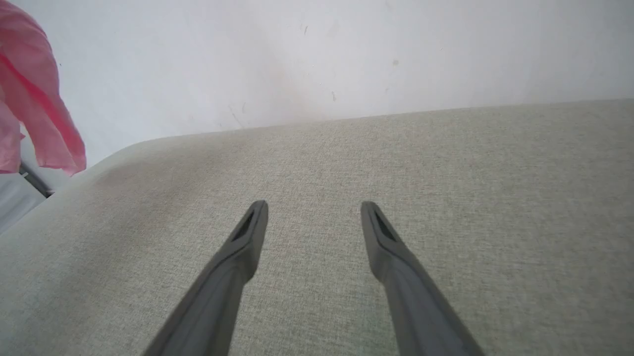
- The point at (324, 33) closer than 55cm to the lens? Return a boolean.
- True
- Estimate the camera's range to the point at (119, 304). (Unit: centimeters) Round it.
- Somewhere near 18cm.
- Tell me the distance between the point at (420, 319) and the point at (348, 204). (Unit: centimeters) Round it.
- roughly 14cm
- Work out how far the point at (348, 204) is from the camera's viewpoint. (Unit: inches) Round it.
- 8in, roughly.
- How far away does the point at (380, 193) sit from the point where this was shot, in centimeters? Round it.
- Around 21cm.
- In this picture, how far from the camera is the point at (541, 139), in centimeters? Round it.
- 23cm or so.
